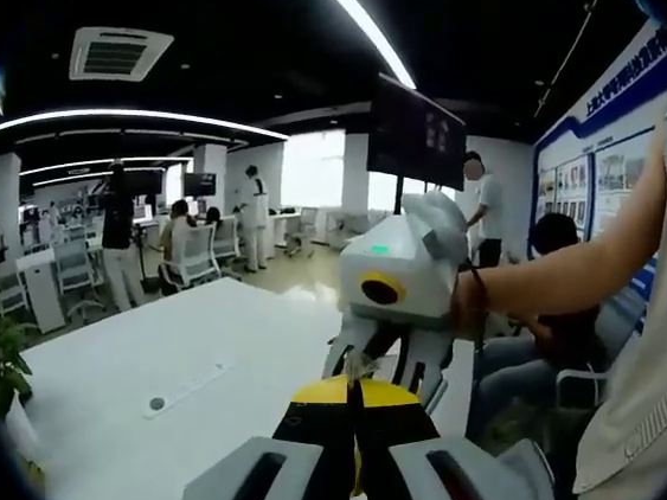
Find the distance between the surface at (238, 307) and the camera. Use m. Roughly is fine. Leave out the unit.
0.93
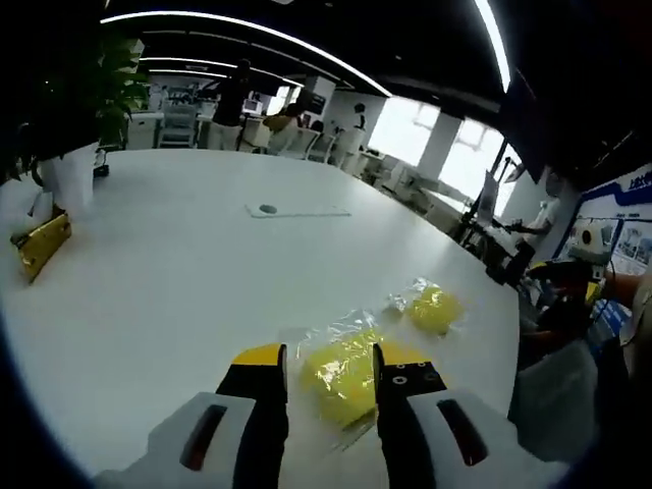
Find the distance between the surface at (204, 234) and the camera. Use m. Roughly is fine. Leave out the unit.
0.31
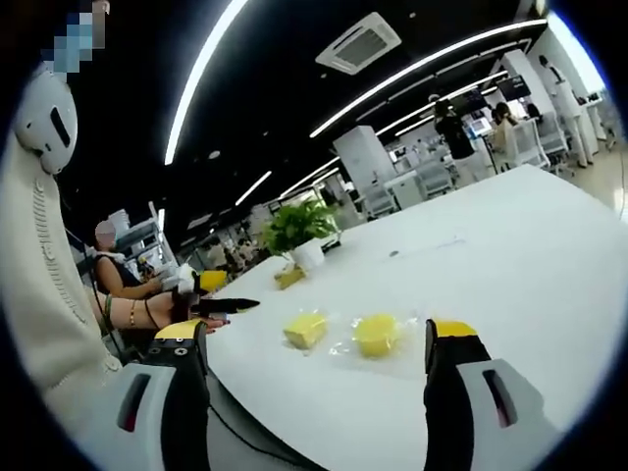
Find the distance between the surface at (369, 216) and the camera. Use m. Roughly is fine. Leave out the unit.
3.96
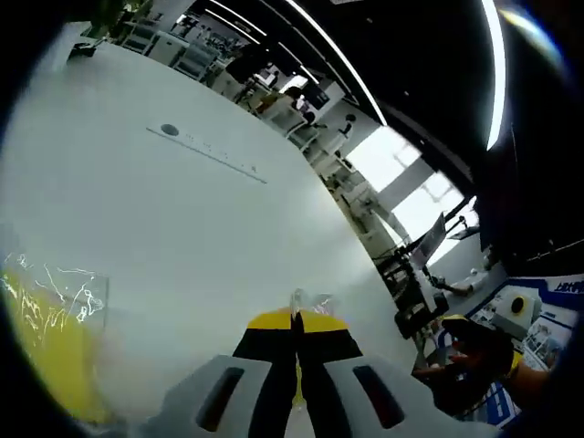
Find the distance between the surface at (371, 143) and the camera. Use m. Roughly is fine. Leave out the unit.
5.07
